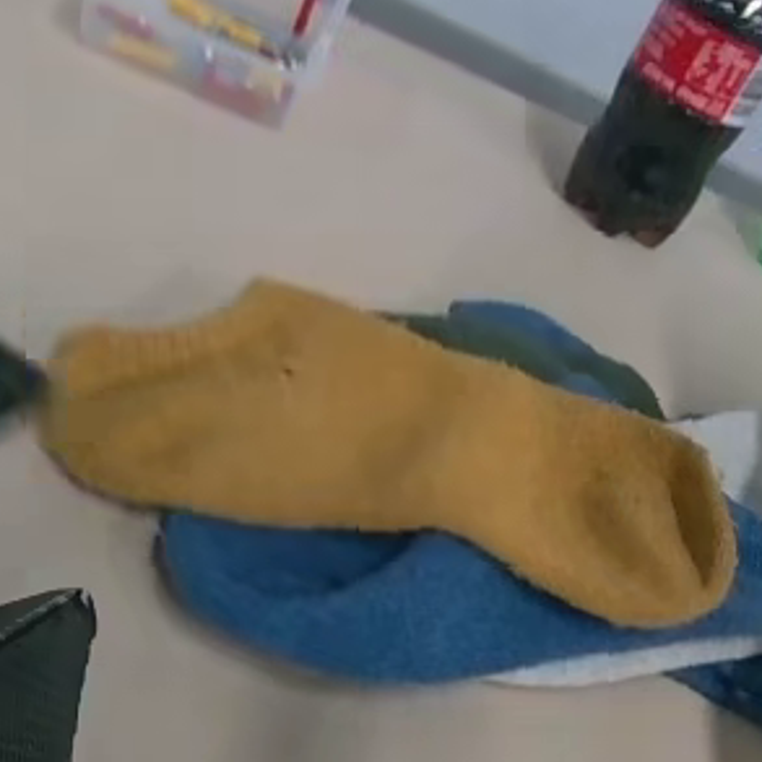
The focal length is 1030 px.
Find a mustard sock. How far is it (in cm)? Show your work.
Position in the image: (287, 409)
Endpoints: (56, 355), (730, 524)
Apparent size = √((730 − 56)² + (524 − 355)²) = 695 px
Real size ≈ 16.8 cm
Distance = focal length × real size / apparent size = 1030 × 16.8 / 695 = 24.9 cm
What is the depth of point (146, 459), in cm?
22.9
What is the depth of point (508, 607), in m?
0.229
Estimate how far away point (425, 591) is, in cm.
21.7
